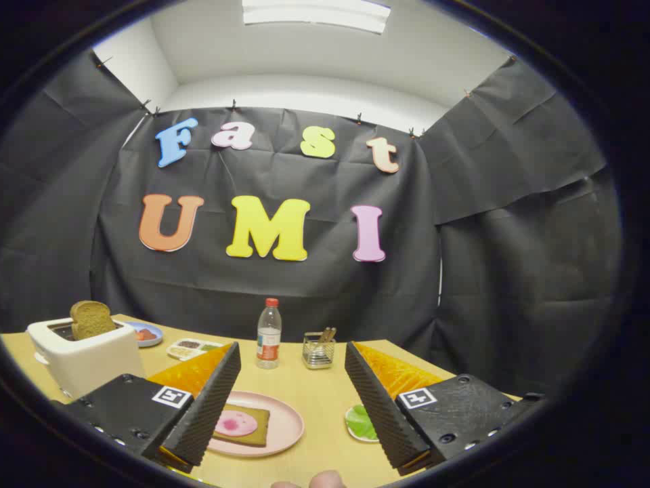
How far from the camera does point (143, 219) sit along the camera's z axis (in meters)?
0.747

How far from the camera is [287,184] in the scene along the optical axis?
0.998 metres

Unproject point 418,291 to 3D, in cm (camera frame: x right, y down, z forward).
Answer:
(48.3, 27.3, 101.5)

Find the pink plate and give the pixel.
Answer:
(286,434)

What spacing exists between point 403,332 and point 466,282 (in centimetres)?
42.3

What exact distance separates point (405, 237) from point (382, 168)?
1.496 ft

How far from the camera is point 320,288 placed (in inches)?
36.89

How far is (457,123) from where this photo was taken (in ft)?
2.856

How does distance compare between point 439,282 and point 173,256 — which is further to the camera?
point 439,282

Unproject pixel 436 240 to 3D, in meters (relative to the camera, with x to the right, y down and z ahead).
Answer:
(0.607, -0.025, 1.074)

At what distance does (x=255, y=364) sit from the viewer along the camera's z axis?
491 millimetres

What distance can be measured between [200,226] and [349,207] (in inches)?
27.85

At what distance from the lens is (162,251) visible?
2.502 ft

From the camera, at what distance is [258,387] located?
36.7cm

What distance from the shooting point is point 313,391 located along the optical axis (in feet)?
1.229

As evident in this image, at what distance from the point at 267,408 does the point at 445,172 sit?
1.357 m

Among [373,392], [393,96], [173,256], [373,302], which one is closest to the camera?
[373,392]

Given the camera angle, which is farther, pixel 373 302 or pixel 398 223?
pixel 398 223

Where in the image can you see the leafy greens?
(360, 421)
